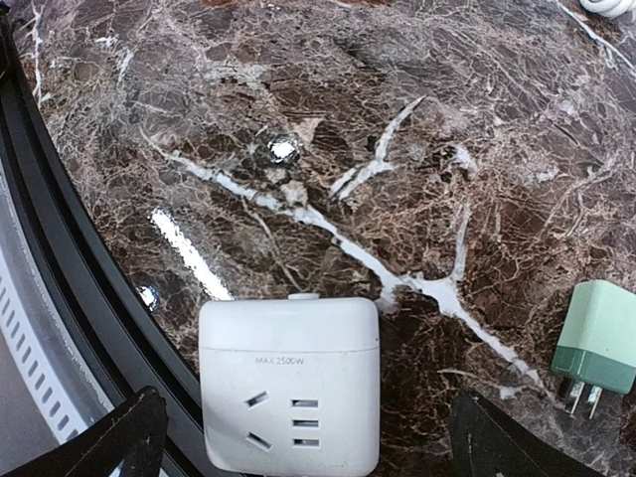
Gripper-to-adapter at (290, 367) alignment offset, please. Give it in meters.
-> 0.005 m to the left / 0.015 m up
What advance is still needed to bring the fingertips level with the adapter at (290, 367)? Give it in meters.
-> 0.005 m
